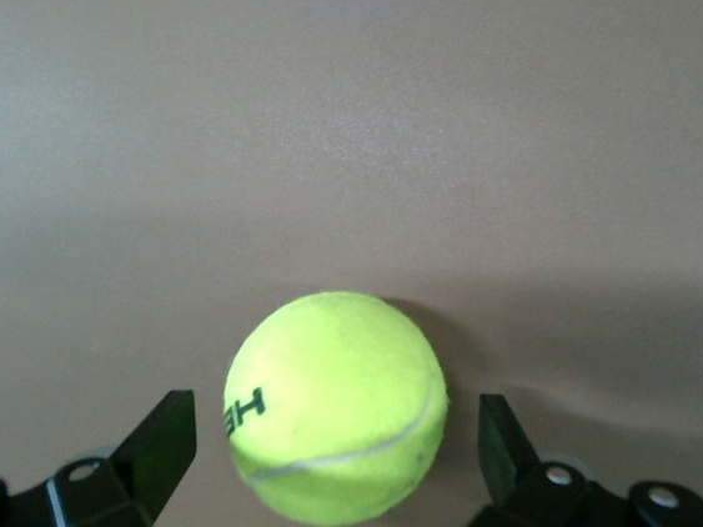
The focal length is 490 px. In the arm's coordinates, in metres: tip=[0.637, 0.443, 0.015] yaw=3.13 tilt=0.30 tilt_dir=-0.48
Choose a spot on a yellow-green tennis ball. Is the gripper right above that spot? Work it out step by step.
Yellow-green tennis ball: at (337, 398)
Spot straight below the gripper: (340, 405)
Error right in the image: about 0.014 m
Error up in the image: about 0.017 m
Image right, in the arm's axes = (cos(yaw), sin(yaw)) = (cos(3.13), sin(3.13)) = (-1.000, 0.012)
Image up, in the arm's axes = (-sin(yaw), cos(yaw)) = (-0.012, -1.000)
Move = error right * image right + error up * image up = 0.014 * (-1.000, 0.012) + 0.017 * (-0.012, -1.000) = (-0.014, -0.017) m
Goal = tip + move = (0.637, 0.443) + (-0.014, -0.017) = (0.623, 0.426) m
Distance to move = sqrt((-0.014)^2 + (-0.017)^2) = 0.022 m
Lined up (within 0.02 m)? 0.022 >= 0.02, so no
